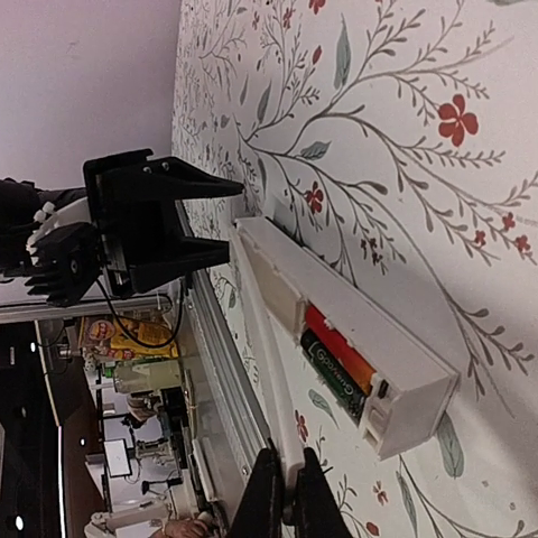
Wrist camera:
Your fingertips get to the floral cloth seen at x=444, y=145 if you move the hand 4.3 cm to the right, 7.7 cm up and 3.8 cm forward.
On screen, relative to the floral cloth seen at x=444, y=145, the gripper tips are lower.
